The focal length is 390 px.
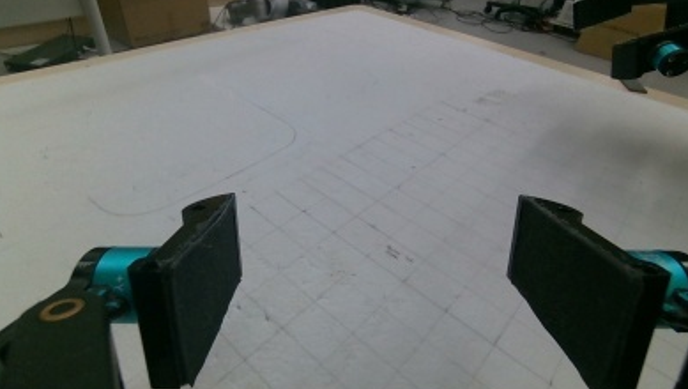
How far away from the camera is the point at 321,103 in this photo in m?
0.337

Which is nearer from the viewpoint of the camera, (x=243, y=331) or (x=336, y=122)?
(x=243, y=331)

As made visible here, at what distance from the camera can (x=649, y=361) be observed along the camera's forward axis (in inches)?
6.65

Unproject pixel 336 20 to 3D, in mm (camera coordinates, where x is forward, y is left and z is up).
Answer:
(543, 10, 245)

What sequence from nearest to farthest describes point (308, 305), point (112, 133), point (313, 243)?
point (308, 305) < point (313, 243) < point (112, 133)

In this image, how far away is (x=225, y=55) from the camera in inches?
15.98

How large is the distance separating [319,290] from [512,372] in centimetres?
9.0

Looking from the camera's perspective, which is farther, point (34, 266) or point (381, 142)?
point (381, 142)

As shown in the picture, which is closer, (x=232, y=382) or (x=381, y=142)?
(x=232, y=382)

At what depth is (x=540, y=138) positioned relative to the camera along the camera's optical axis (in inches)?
12.63

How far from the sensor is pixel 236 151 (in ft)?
0.882

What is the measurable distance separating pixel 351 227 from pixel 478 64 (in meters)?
0.327

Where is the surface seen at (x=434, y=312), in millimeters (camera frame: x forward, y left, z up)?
(180, -42, -55)

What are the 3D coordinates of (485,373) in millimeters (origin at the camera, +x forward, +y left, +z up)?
(158, -59, -75)

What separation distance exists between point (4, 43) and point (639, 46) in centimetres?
255.4

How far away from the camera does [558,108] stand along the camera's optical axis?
373 mm

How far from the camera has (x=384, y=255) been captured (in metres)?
0.205

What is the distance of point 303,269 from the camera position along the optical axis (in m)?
0.193

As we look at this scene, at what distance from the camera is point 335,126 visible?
1.009ft

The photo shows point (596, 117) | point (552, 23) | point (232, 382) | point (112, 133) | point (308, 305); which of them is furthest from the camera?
point (552, 23)

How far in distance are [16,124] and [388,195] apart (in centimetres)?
27.0

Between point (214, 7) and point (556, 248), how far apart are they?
286.2 cm

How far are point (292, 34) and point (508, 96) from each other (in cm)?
26.7
